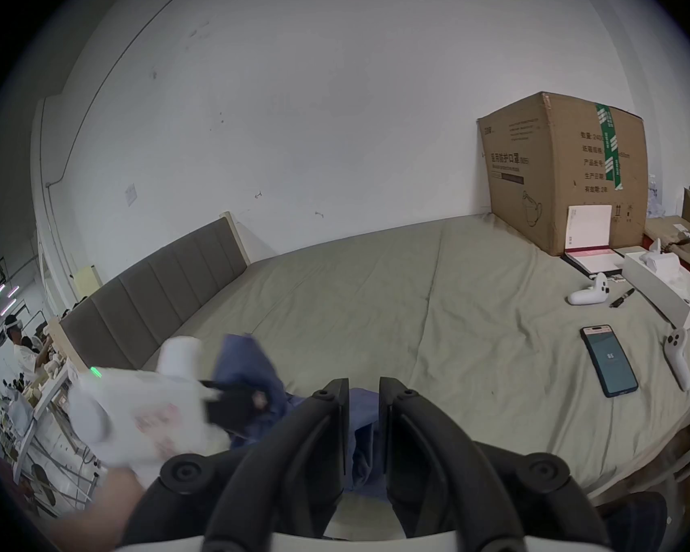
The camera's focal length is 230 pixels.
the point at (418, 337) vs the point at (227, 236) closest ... the point at (418, 337)
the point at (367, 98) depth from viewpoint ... 912 millimetres
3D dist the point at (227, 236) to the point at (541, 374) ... 1526 millimetres
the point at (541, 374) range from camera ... 248 millimetres
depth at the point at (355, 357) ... 431 millimetres
